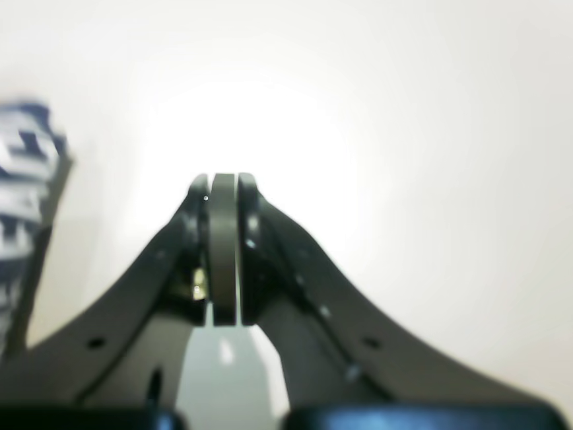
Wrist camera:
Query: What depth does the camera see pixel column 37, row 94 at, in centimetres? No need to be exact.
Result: 19 centimeters
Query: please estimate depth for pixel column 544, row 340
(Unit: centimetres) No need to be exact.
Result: 22 centimeters
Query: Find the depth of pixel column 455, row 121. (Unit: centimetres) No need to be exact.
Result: 23 centimeters
